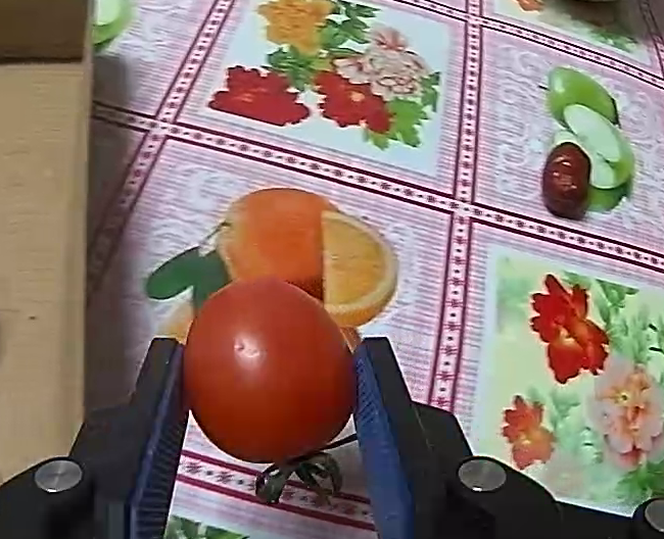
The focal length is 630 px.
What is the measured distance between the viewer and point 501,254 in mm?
235

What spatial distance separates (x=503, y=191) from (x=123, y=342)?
0.517 ft

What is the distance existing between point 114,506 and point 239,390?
0.112 feet

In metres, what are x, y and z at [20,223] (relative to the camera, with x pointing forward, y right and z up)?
(0.197, -0.107, 0.014)

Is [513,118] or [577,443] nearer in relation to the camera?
[577,443]

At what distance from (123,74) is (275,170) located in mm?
80

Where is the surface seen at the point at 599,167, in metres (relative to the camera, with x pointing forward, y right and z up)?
(0.266, 0.122, 0.043)

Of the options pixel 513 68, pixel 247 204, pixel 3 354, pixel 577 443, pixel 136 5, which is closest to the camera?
pixel 3 354

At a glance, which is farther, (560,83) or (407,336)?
(560,83)

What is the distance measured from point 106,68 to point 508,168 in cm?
17.6

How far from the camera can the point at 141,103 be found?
239 mm

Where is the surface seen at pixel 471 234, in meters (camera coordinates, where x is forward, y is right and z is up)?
(0.237, 0.053, 0.013)

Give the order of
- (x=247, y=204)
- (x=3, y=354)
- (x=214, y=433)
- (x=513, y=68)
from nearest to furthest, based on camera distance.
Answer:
(x=214, y=433)
(x=3, y=354)
(x=247, y=204)
(x=513, y=68)

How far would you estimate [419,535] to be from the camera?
7.6 cm

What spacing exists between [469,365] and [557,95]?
15.1cm

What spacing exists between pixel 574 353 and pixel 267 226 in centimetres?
12.2

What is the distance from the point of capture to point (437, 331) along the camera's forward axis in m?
0.213

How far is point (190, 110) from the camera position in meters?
0.242

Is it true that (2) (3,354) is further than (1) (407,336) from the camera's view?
No

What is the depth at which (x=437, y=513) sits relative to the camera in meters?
0.079

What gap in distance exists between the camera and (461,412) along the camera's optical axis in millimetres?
199

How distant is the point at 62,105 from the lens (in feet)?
0.747

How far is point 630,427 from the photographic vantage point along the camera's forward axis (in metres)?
0.206
